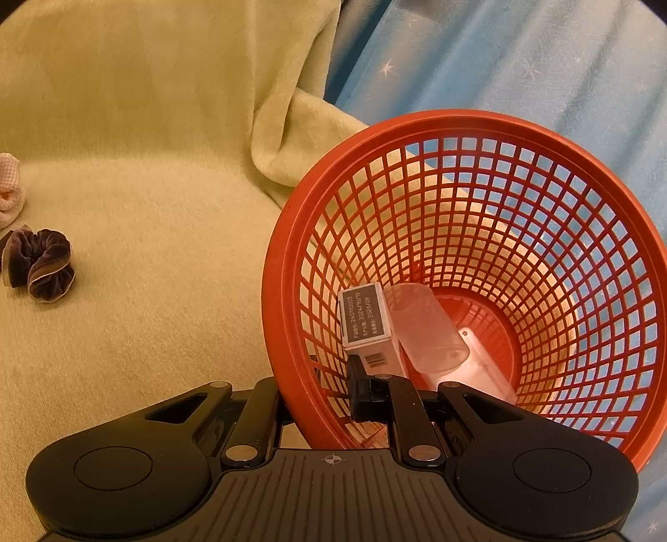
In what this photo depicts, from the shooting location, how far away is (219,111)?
30.5cm

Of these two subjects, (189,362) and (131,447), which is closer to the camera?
(131,447)

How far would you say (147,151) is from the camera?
0.277m

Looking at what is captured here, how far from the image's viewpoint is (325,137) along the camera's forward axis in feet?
1.349

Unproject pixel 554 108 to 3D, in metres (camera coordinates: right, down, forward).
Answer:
(0.339, -0.261, 0.336)

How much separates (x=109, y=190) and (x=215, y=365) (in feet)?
0.779

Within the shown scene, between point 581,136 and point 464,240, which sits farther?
point 581,136

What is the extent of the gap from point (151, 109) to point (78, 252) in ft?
0.540

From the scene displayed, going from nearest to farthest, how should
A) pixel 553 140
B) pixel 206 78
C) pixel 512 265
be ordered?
pixel 553 140
pixel 512 265
pixel 206 78

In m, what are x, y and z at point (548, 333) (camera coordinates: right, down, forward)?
(0.157, 0.044, 0.186)

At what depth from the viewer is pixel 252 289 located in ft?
1.071

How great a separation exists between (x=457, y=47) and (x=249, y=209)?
0.463 meters

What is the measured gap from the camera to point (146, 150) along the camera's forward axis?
0.903 ft

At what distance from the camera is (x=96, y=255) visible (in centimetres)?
23.2

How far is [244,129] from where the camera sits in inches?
13.68

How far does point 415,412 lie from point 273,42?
385mm

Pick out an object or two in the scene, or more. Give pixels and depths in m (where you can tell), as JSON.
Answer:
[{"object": "clear case", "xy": [430, 334]}, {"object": "small box", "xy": [367, 321]}, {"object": "dark scrunchie", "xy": [40, 263]}, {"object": "yellow-green blanket", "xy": [159, 234], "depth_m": 0.303}]

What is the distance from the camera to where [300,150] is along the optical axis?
41.7 centimetres
